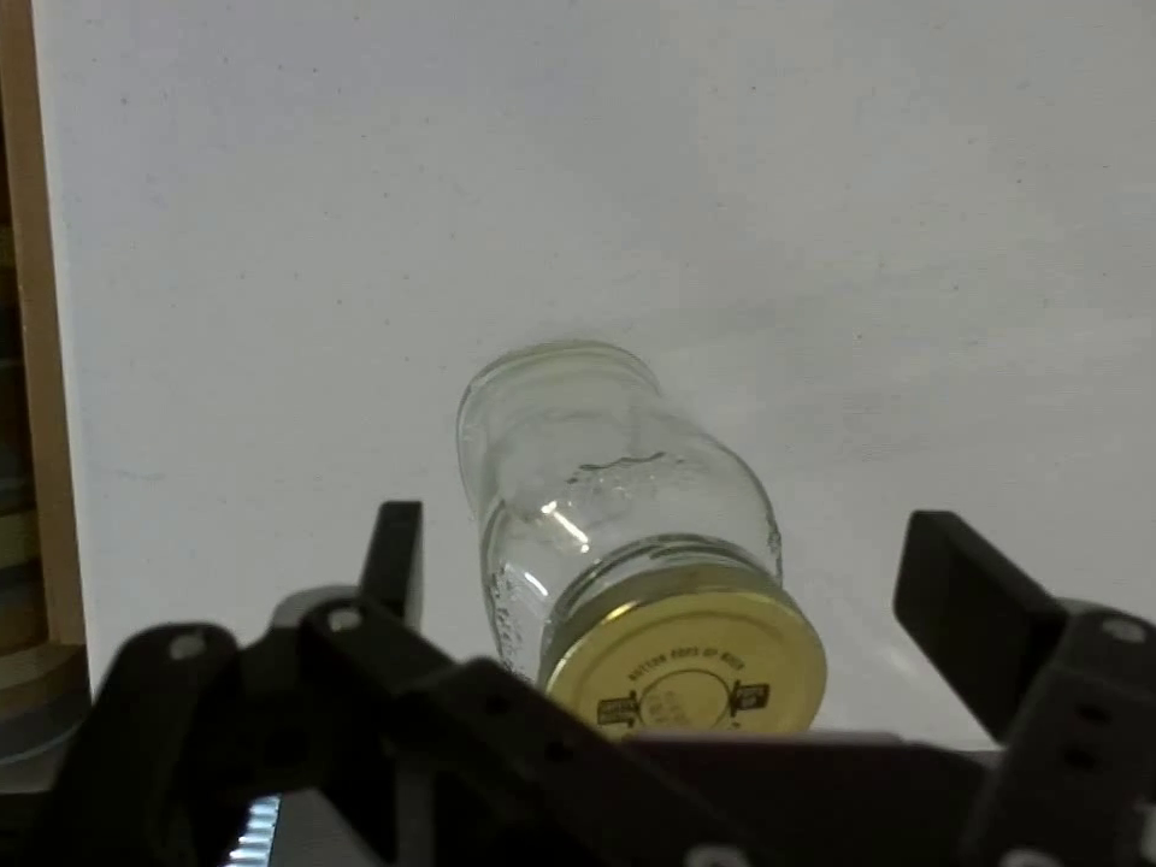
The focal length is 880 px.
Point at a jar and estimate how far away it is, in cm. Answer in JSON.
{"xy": [647, 621], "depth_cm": 18.9}
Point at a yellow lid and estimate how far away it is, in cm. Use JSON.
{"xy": [690, 652], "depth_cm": 19.3}
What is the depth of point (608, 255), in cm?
34.0
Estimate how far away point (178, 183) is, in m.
0.314
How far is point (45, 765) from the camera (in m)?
0.453
